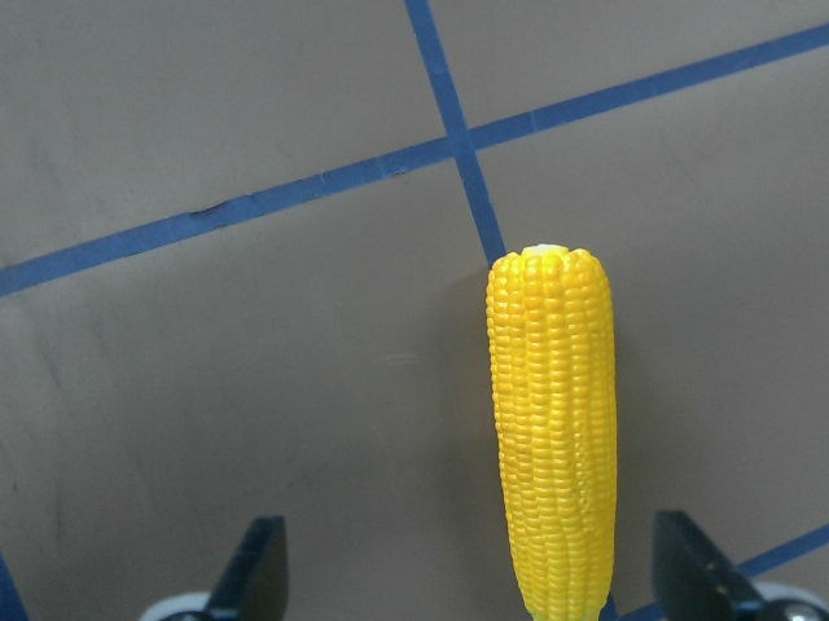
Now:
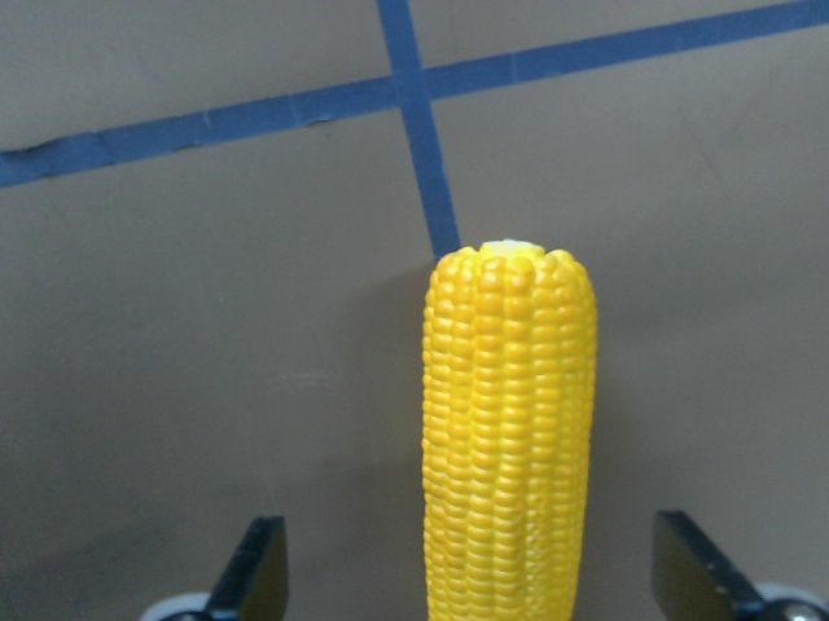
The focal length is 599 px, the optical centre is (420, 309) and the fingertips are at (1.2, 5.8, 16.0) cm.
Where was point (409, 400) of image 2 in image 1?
[480, 371]
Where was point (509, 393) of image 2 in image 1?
[553, 350]
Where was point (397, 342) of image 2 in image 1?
[466, 326]
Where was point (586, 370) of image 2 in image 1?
[606, 331]
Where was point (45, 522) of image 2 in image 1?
[228, 472]
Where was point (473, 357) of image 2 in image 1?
[525, 327]
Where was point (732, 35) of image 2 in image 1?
[695, 80]
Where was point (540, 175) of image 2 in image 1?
[560, 196]
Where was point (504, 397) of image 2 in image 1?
[550, 353]
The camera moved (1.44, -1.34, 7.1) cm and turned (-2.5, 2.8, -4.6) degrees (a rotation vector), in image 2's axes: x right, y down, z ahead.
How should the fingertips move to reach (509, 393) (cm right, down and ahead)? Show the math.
In image 1: (553, 350)
Lens distortion: small
Without the rotation = (553, 350) rotated by (2.5, -2.8, 4.6) degrees = (520, 333)
Parallax in y = 333 - 393 = -60 px
Pixels from centre = 333 - 309 = 24 px
Depth = (focal length * move down - pixels from centre * move ahead) / parallax = (599 * (-1.34) - 24 * 7.1) / (-60) = (-802.66 - 170.4) / (-60) = -973.06 / (-60) = 16.2 cm
Right of the camera = (x - centre x) * depth / focal length = (509 - 420) * 16.2 / 599 = 2.4 cm
Down from the camera = (y - centre y) * depth / focal length = (393 - 309) * 16.2 / 599 = 2.3 cm
From the fingertips = (right, down, depth) - fingertips = (2.4, 2.3, 16.2) - (1.2, 5.8, 16.0) = (1.2, -3.5, 0.2) cm
Between the fingers? no
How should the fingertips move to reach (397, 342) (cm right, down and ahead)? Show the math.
In image 1: (466, 326)
Lens distortion: small
Without the rotation = (466, 326) rotated by (2.5, -2.8, 4.6) degrees = (436, 302)
Parallax in y = 302 - 342 = -40 px
Pixels from centre = 302 - 309 = -7 px
Depth = (focal length * move down - pixels from centre * move ahead) / parallax = (599 * (-1.34) - (-7) * 7.1) / (-40) = (-802.66 - (-49.7)) / (-40) = -752.96 / (-40) = 18.8 cm
Right of the camera = (x - centre x) * depth / focal length = (397 - 420) * 18.8 / 599 = -0.7 cm
Down from the camera = (y - centre y) * depth / focal length = (342 - 309) * 18.8 / 599 = 1.0 cm
From the fingertips = (right, down, depth) - fingertips = (-0.7, 1.0, 18.8) - (1.2, 5.8, 16.0) = (-1.9, -4.8, 2.8) cm
Between the fingers? no
